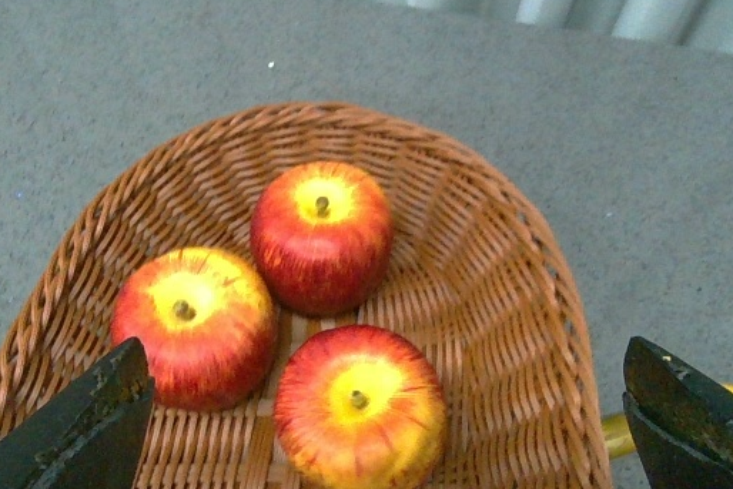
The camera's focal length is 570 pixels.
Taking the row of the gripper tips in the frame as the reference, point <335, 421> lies below it.
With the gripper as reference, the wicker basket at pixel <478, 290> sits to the right.
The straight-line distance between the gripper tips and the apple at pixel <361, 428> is 11.6 centimetres.
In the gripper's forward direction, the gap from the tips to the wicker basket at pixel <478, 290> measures 15.7 centimetres.
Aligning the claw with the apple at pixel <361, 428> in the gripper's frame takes 0.4 centimetres right and 9.7 centimetres down.
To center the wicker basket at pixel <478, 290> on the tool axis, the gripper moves 6.9 centimetres right and 10.3 centimetres down.
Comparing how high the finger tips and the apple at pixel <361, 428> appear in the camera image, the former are higher.
